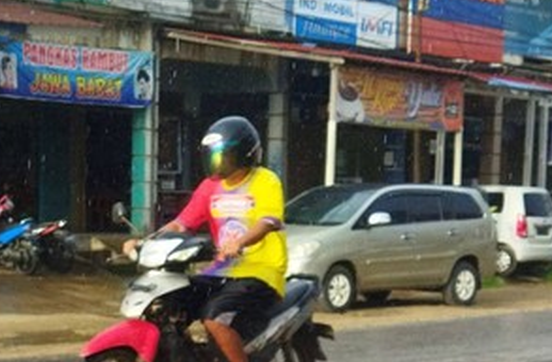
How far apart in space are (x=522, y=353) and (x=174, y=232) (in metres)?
6.12

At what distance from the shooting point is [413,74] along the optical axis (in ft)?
76.4

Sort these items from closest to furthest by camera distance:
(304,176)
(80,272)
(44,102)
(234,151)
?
(234,151)
(80,272)
(44,102)
(304,176)

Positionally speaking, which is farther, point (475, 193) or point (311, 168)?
point (311, 168)

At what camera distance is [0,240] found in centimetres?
1752

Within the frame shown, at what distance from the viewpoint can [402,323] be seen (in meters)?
14.2

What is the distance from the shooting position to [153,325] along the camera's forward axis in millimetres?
6074

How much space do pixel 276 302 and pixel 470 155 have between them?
23.9 metres

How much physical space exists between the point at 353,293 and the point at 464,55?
12.8 m

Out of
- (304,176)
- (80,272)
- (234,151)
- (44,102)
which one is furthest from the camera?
(304,176)

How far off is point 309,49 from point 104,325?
8.96 meters

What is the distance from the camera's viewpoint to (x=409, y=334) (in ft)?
42.2

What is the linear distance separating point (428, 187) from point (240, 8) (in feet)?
22.9

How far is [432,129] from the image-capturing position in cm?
2402

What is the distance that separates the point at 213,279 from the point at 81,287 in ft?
36.0

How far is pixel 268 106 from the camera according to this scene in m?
24.0

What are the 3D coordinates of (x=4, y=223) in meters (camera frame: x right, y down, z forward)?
(-4.51, 0.70, 18.26)

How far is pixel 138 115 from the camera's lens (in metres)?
20.7

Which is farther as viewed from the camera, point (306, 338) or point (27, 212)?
point (27, 212)

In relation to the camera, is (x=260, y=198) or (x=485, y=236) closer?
(x=260, y=198)

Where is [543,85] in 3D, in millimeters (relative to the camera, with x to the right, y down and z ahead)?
(6338, -2242, 26644)

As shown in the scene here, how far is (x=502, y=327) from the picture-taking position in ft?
45.9

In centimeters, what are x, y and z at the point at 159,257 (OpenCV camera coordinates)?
(-64, 42, 600)
